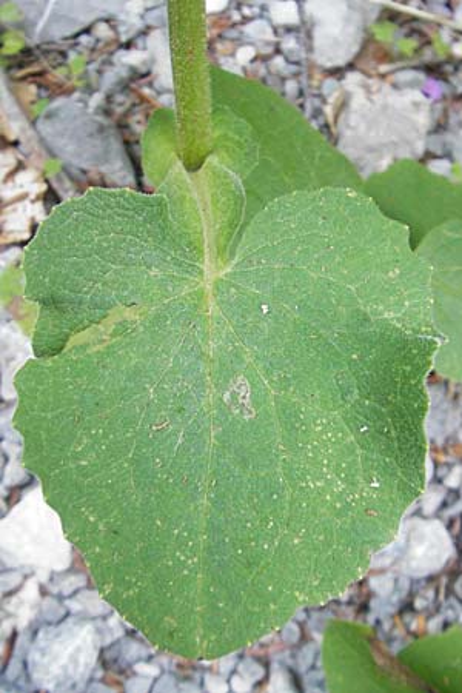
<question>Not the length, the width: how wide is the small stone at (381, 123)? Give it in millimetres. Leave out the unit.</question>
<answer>26</answer>
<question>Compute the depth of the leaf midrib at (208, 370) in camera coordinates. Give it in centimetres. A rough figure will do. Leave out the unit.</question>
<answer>32</answer>
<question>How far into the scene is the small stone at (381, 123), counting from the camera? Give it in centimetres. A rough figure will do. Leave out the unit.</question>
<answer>44</answer>
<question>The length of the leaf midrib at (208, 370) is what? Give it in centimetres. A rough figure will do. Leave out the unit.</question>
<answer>11</answer>
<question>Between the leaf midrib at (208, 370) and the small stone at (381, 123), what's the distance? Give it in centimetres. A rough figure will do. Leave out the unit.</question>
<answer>14</answer>
